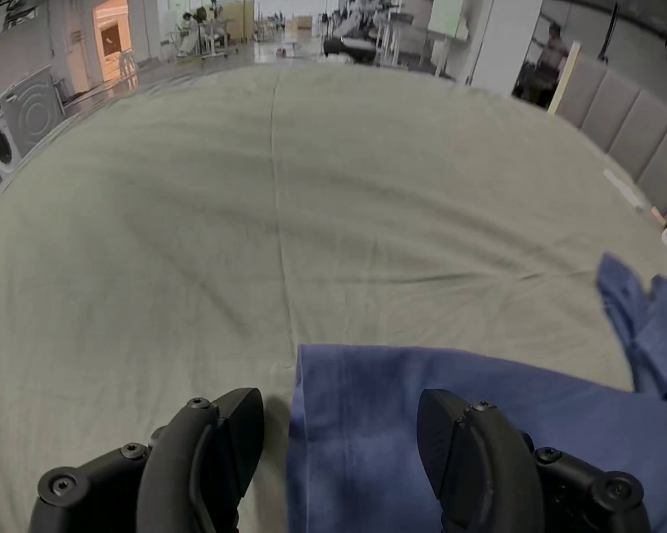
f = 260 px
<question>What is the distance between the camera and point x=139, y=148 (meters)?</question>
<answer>0.240 m.</answer>
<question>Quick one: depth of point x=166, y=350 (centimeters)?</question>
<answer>11.0 cm.</answer>
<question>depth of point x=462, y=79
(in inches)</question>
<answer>103.8 in.</answer>
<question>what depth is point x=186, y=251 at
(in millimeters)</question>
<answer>148 mm.</answer>
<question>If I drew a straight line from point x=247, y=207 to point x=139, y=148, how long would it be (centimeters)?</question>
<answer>21.2 cm.</answer>
